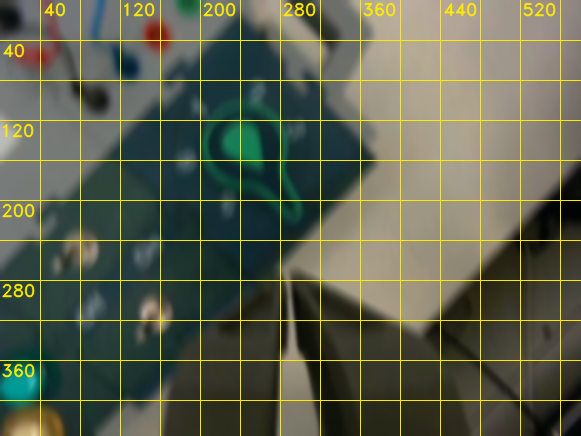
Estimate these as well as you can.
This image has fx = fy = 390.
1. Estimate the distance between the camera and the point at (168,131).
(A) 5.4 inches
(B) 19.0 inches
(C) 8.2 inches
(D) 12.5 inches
C
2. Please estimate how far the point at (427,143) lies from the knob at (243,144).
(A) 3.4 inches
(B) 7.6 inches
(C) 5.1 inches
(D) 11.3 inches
B
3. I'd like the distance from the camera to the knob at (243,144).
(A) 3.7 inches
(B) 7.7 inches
B
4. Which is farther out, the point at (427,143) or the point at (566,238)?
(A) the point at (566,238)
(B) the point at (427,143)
A
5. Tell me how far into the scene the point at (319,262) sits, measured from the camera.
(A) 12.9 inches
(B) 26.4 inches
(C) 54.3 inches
A
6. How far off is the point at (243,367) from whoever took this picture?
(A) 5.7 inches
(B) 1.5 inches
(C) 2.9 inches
C
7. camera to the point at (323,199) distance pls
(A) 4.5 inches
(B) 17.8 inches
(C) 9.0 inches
C
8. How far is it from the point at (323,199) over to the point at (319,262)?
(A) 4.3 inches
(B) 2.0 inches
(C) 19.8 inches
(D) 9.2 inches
A
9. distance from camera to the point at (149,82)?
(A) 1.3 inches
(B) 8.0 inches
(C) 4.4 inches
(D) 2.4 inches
B
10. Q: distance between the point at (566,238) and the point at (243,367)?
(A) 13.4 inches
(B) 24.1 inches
B
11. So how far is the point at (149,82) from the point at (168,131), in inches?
1.1 inches
